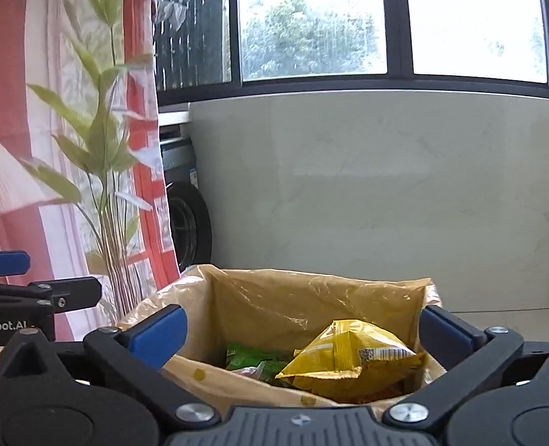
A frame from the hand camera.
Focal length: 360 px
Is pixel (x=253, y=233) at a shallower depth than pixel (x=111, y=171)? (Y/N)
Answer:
N.
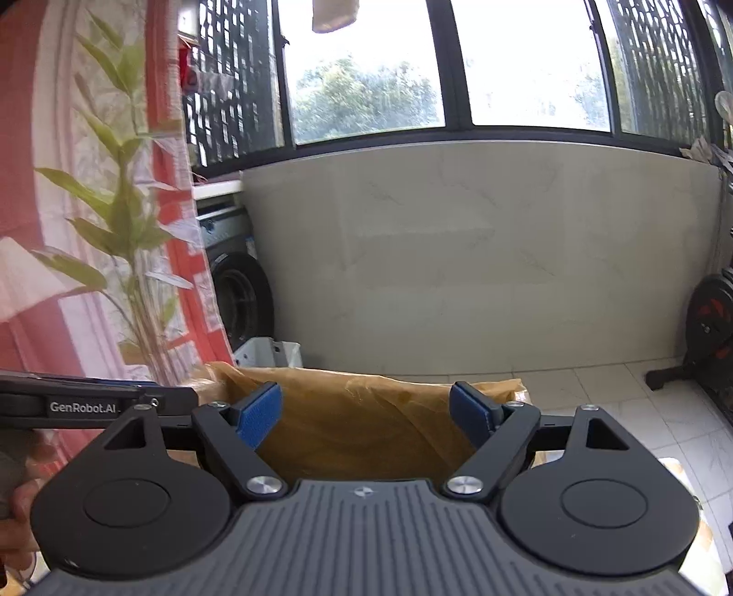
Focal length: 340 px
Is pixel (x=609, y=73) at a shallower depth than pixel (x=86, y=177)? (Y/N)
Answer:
N.
